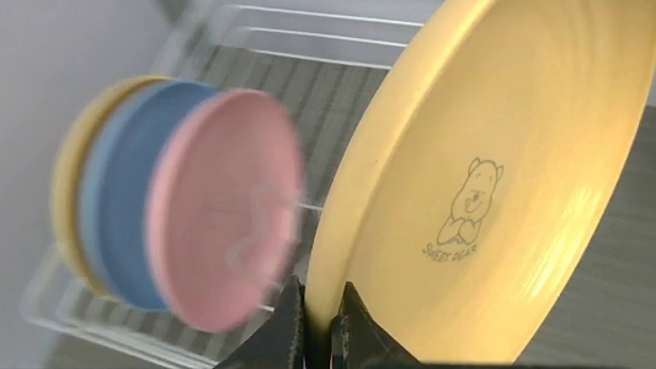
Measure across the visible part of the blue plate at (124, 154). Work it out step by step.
Physical size ≈ 16.4 cm
Edge pixels: (111, 292), (161, 83)
Apparent size = √((161 − 111)² + (292 − 83)²) = 215 px
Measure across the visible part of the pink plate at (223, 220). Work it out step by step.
Physical size ≈ 19.1 cm
Edge pixels: (211, 331), (234, 90)
Apparent size = √((234 − 211)² + (331 − 90)²) = 242 px
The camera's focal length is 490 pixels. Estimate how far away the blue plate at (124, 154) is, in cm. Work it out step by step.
Distance = focal length × physical size / apparent size = 490 × 16.4 / 215 = 37.4 cm
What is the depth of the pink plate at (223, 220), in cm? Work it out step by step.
Distance = focal length × physical size / apparent size = 490 × 19.1 / 242 = 38.7 cm
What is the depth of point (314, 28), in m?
0.54
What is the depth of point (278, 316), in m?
0.11
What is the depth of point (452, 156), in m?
0.17
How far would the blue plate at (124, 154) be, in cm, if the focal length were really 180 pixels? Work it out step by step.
Distance = focal length × physical size / apparent size = 180 × 16.4 / 215 = 13.7 cm
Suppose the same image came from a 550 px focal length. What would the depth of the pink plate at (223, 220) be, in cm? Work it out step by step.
Distance = focal length × physical size / apparent size = 550 × 19.1 / 242 = 43.4 cm
